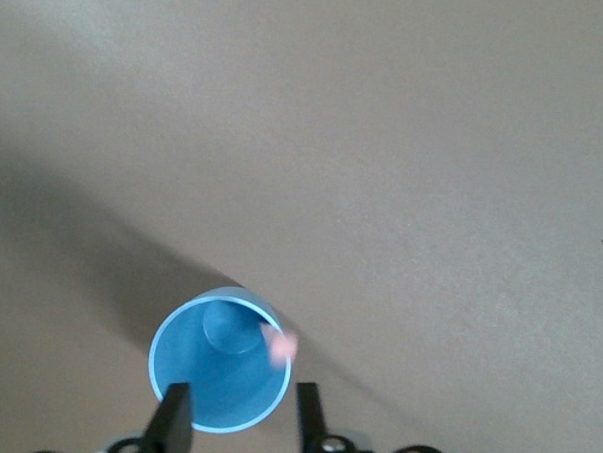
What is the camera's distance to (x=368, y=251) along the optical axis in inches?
14.12

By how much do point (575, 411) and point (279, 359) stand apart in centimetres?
25.1

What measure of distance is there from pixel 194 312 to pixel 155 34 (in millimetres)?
208

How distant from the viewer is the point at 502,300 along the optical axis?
0.37 metres

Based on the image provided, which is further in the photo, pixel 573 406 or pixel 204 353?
pixel 573 406

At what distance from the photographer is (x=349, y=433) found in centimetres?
36.1

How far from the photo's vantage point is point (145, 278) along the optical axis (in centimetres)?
34.8

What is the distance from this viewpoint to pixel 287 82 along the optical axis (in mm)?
351

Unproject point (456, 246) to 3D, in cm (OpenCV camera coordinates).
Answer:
(11.8, 1.5, 36.3)

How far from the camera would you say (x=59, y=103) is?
34.1cm

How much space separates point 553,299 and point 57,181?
391 millimetres

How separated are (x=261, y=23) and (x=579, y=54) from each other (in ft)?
0.79

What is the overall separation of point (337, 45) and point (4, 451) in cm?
40.5

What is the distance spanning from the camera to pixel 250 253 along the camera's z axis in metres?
0.35

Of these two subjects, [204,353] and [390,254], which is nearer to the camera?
[204,353]

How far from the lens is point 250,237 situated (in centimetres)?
35.2

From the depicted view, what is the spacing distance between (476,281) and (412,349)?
72 millimetres

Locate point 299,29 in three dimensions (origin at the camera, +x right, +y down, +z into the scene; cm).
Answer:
(-0.2, -14.7, 35.1)

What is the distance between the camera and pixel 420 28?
0.36 meters

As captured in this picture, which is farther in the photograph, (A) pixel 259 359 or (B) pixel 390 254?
(B) pixel 390 254

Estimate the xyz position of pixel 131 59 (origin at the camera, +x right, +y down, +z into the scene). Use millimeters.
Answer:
(-127, -125, 343)
